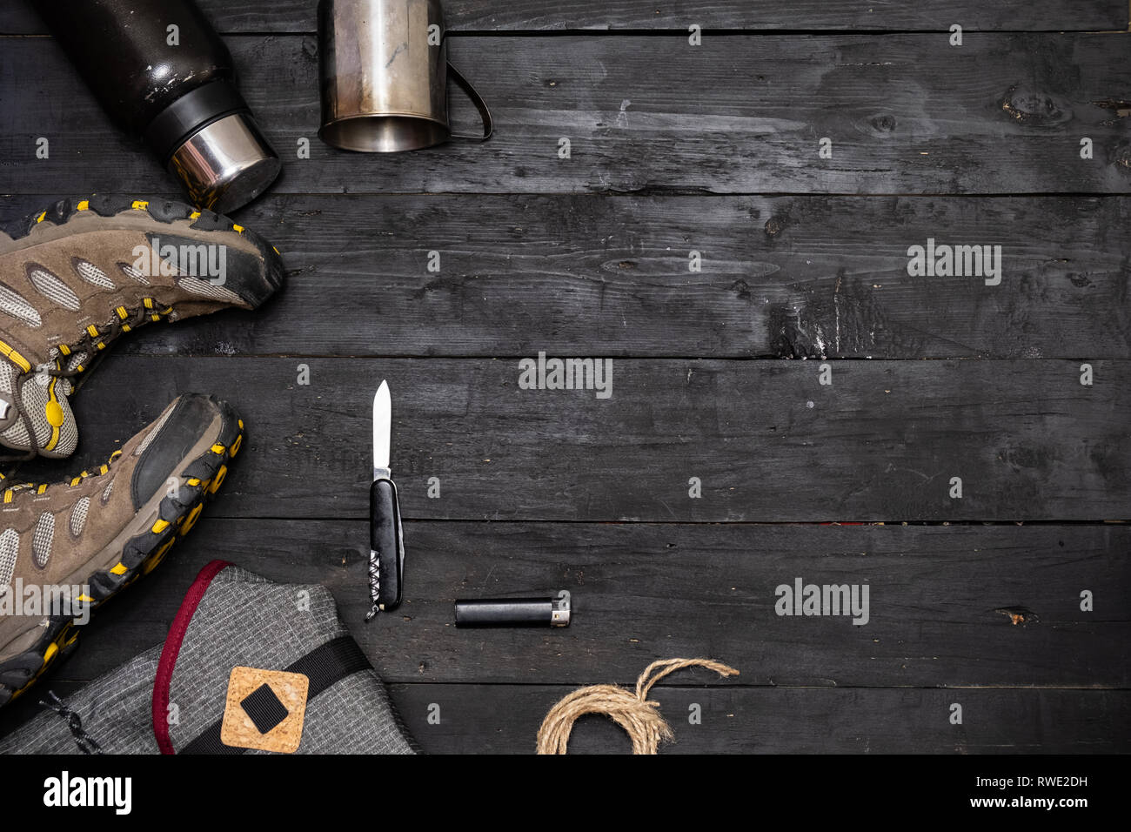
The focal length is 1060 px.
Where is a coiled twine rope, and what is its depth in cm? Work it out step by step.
Location: (620, 708)
Edges: (538, 736), (735, 670)
Span in pixels = √((735 − 538)² + (736 − 670)²) = 208 px
Physical span ≈ 13.9 cm
Distance from the camera = focal length × physical span / span in pixels = 1060 × 13.9 / 208 = 70.8 cm
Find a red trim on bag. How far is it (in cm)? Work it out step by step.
Location: (176, 648)
Edges: (157, 746), (214, 560)
Span in pixels = √((214 − 157)² + (746 − 560)²) = 195 px
Physical span ≈ 12.4 cm
Distance from the camera = focal length × physical span / span in pixels = 1060 × 12.4 / 195 = 67.4 cm
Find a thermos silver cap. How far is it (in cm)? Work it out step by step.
Location: (225, 163)
Edges: (181, 180), (271, 147)
Span in pixels = √((271 − 181)² + (180 − 147)²) = 96 px
Physical span ≈ 6.4 cm
Distance from the camera = focal length × physical span / span in pixels = 1060 × 6.4 / 96 = 70.7 cm
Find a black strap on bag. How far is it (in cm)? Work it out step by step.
Location: (309, 667)
Edges: (177, 753), (357, 647)
Span in pixels = √((357 − 177)² + (753 − 647)²) = 209 px
Physical span ≈ 13.5 cm
Distance from the camera = focal length × physical span / span in pixels = 1060 × 13.5 / 209 = 68.5 cm
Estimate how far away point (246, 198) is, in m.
0.745
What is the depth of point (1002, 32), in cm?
75.6
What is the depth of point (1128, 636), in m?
0.728
